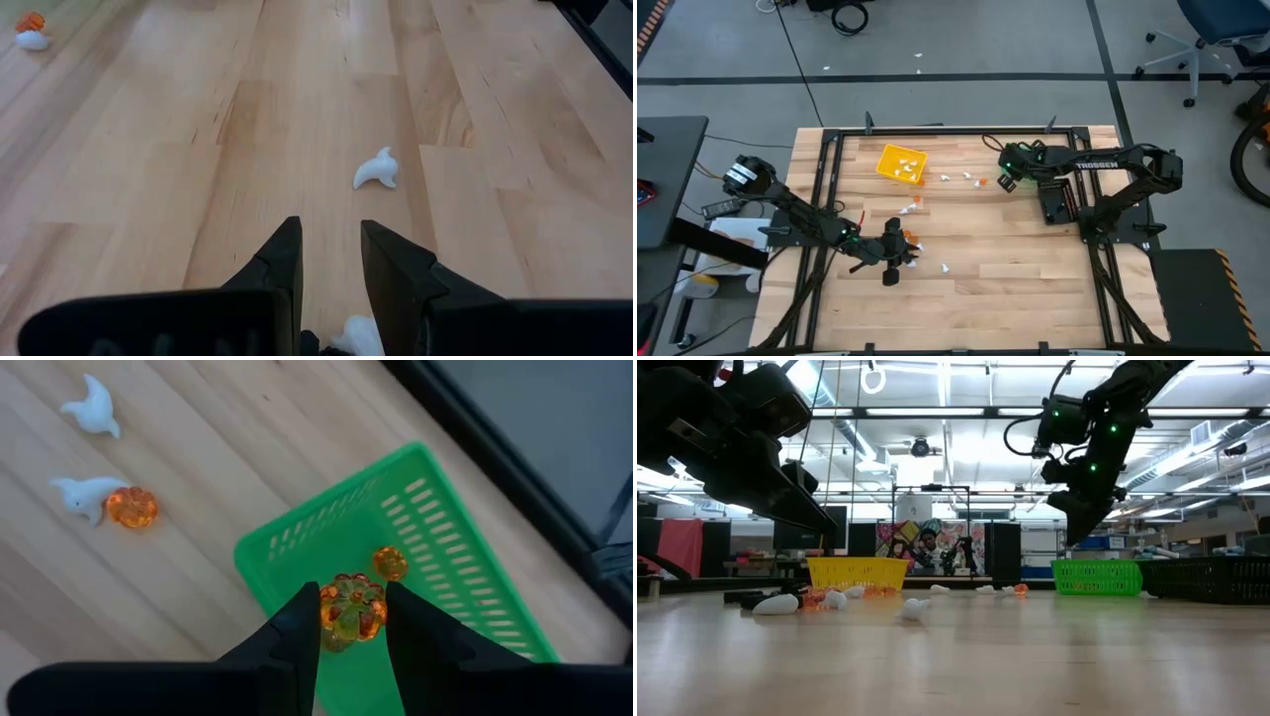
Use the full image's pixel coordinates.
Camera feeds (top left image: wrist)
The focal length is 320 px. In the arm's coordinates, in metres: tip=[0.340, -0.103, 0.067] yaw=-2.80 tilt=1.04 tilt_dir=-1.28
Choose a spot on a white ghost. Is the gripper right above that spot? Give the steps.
White ghost: at (358, 339)
Where the gripper would land: (328, 305)
Gap right in the picture ≈ 0.013 m
Gap up in the picture ≈ -0.017 m
Picture right, in the arm's axes = (cos(yaw), sin(yaw)) = (cos(-2.80), sin(-2.80)) = (-0.942, -0.335)
Picture up, in the arm's axes = (-sin(yaw), cos(yaw)) = (0.335, -0.942)
Move = gap right × picture right + gap up × picture up = 0.013 × (-0.942, -0.335) + (-0.017) × (0.335, -0.942) = (-0.018, 0.012) m
Target = tip + move = (0.340, -0.103) + (-0.018, 0.012) = (0.322, -0.091) m
Length of the move = √((-0.018)² + 0.012²) = 0.022 m
Lined up (within 0.02 m)? 0.022 ≥ 0.02, so no
